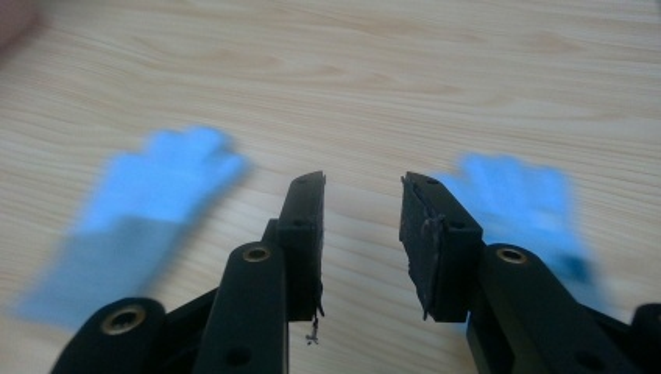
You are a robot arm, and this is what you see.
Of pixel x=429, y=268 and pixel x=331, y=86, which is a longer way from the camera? Pixel x=331, y=86
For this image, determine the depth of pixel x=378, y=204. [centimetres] 19 cm
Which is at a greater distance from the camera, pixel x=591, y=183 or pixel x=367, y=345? Pixel x=591, y=183
